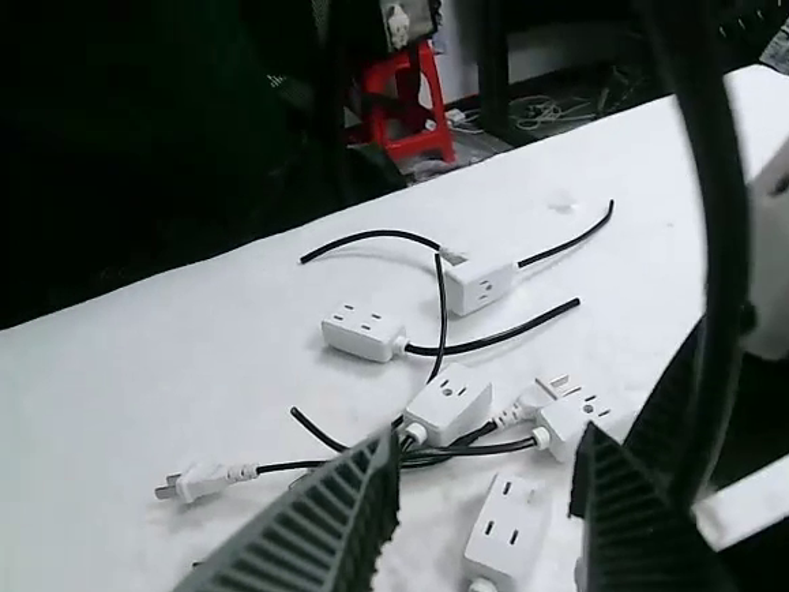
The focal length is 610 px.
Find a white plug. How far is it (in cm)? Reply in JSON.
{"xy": [454, 401], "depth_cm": 33.2}
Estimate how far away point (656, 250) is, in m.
0.455
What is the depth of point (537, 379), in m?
0.353
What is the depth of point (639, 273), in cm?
43.5
